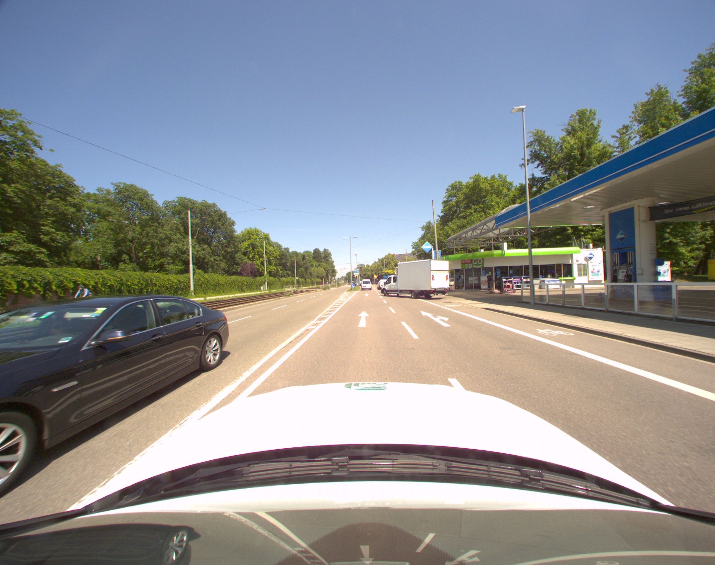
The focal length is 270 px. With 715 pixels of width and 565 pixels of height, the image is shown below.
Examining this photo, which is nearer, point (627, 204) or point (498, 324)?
point (498, 324)

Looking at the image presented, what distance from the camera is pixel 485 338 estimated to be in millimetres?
6994

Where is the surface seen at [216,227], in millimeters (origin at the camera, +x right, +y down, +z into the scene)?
(-25779, -9282, 47226)

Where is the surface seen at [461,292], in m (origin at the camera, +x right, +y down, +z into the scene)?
(10.20, 1.14, 27.66)

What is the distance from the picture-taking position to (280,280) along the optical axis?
67530 millimetres

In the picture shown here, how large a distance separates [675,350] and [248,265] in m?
55.4

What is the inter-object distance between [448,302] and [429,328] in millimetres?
10978

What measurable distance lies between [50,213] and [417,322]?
32912 mm

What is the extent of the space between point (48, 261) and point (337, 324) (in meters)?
22.7

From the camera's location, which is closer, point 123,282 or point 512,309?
point 512,309

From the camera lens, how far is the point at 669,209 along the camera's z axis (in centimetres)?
1112

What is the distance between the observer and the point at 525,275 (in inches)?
1047

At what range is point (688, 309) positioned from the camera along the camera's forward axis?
9957 millimetres

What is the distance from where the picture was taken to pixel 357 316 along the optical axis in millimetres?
12081

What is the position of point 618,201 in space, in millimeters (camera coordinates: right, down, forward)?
(11975, -3658, 12541)

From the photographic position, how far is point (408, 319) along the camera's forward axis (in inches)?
423

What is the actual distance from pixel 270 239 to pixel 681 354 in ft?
225

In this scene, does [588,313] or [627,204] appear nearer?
[588,313]

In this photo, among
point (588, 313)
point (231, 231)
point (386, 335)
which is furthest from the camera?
point (231, 231)

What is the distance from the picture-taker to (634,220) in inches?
487

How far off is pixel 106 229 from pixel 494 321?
157 ft

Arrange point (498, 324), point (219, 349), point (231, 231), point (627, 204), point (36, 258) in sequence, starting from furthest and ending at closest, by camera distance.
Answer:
1. point (231, 231)
2. point (36, 258)
3. point (627, 204)
4. point (498, 324)
5. point (219, 349)

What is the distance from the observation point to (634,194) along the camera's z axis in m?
11.3
